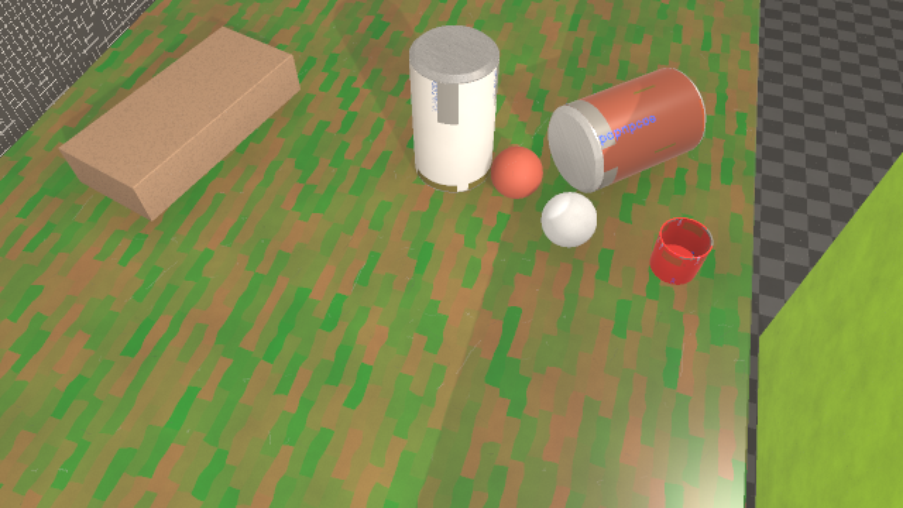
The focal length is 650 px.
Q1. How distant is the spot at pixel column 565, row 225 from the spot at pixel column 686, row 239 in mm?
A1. around 99mm

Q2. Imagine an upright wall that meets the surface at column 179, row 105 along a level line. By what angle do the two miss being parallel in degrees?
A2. around 90°

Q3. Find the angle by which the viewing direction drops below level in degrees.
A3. around 54°

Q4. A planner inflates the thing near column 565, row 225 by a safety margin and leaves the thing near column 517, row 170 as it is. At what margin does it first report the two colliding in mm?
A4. around 20mm

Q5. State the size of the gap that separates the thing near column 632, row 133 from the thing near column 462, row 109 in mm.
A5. around 47mm

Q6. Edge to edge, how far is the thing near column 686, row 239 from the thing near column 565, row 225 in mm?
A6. around 46mm

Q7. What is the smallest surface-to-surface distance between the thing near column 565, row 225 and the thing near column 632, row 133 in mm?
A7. around 16mm

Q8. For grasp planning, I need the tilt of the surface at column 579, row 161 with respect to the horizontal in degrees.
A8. around 90°

